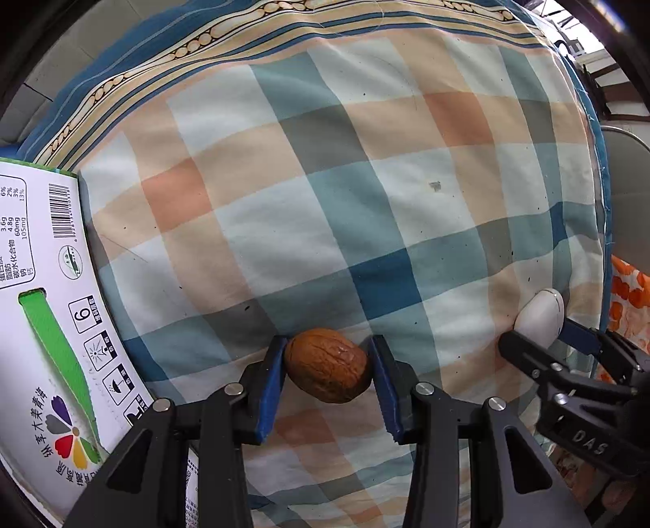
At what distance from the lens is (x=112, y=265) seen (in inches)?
3.26

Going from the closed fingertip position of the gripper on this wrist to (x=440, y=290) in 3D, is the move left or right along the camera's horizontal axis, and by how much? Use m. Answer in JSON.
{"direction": "right", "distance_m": 0.050}

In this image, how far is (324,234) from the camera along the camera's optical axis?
92mm

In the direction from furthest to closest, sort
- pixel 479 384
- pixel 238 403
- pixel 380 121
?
pixel 479 384 > pixel 380 121 > pixel 238 403

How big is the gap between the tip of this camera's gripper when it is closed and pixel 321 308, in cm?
4.0

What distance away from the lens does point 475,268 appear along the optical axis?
10.1 cm

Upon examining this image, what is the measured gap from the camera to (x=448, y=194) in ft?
0.31

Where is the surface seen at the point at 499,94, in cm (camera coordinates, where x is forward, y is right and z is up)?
(8.2, 9.3, 9.8)

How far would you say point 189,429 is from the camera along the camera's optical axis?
5.6 cm

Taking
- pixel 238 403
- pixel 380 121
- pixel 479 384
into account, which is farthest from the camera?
pixel 479 384

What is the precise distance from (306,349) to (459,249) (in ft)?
0.25

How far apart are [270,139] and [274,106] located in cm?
1.5

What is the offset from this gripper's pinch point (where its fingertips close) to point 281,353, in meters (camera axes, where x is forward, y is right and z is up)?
(-0.036, -0.018, 0.004)

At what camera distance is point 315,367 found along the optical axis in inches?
3.39

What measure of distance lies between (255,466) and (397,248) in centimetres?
14.1

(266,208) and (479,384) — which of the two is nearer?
(266,208)

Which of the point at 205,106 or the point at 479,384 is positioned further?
the point at 479,384

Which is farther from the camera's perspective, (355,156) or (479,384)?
(479,384)

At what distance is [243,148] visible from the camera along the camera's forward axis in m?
0.08

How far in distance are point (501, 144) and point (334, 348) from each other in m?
0.13

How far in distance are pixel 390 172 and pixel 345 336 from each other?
7.0cm

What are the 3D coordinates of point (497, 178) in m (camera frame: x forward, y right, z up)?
(0.095, 0.084, 0.048)

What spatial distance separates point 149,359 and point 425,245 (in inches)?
5.40

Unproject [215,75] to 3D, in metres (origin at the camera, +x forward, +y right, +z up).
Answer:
(0.071, -0.046, 0.083)

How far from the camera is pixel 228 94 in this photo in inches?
2.99

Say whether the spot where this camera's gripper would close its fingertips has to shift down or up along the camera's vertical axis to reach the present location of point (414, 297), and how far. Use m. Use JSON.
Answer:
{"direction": "up", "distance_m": 0.025}

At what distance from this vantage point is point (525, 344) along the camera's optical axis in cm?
9.6
